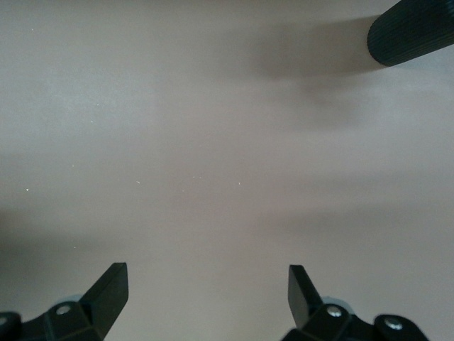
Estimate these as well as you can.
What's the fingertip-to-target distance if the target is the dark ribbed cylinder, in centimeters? Something like 44.0 centimeters.
